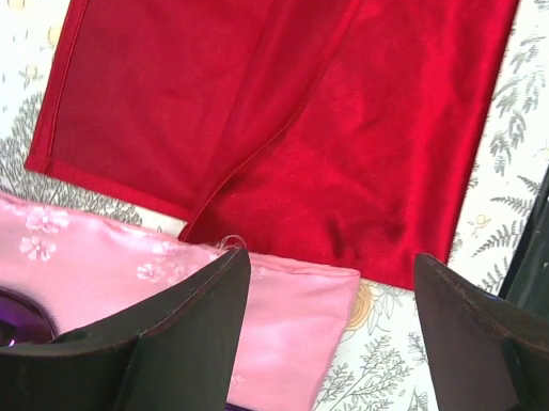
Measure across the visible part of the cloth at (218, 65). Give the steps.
Real size ≈ 26.3 cm
Endpoints: (62, 32), (483, 122)
Apparent size = √((483 − 62)² + (122 − 32)²) = 431 px
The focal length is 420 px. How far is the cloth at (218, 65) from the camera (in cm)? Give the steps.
Depth = focal length × real size ÷ apparent size = 420 × 26.3 ÷ 431 = 25.6 cm
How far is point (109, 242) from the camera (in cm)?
22.8
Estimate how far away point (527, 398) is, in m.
0.06
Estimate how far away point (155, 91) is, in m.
0.24
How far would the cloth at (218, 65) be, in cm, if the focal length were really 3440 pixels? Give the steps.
Depth = focal length × real size ÷ apparent size = 3440 × 26.3 ÷ 431 = 209.9 cm
